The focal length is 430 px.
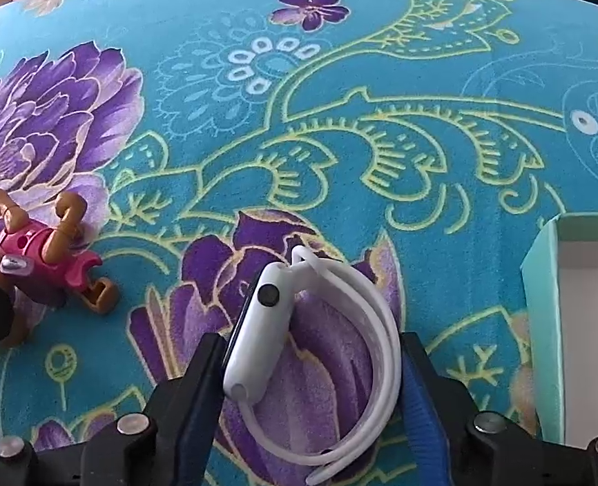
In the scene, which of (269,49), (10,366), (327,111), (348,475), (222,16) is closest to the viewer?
(348,475)

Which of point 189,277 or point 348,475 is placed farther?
point 189,277

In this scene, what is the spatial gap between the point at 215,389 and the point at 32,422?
0.080 metres

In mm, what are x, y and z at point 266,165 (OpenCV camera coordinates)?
(-13, -31, 165)

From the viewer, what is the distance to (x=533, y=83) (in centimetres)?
17.3

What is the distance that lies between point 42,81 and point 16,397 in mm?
199

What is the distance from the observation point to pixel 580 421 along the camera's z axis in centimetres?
10.2

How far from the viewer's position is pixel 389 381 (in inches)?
4.23

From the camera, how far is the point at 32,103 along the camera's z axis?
212 mm

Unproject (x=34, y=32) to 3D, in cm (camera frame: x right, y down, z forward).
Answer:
(-21.6, -17.0, 26.5)

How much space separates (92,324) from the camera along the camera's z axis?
0.453 feet

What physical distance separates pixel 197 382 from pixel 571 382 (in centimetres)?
11.2

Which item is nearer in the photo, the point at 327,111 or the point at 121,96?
the point at 327,111

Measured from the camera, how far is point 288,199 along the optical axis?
15.7 cm

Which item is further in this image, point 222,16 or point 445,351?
point 222,16

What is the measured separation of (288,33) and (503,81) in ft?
0.370

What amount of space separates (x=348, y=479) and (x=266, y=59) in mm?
184

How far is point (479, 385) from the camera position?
117 mm

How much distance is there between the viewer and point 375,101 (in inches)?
6.88

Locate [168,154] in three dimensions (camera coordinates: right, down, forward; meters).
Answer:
(-0.056, -0.038, 0.172)

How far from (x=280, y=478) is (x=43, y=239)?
0.365 feet

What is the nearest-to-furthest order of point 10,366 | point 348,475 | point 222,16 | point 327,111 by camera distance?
point 348,475 < point 10,366 < point 327,111 < point 222,16

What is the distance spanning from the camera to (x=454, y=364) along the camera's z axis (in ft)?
0.398
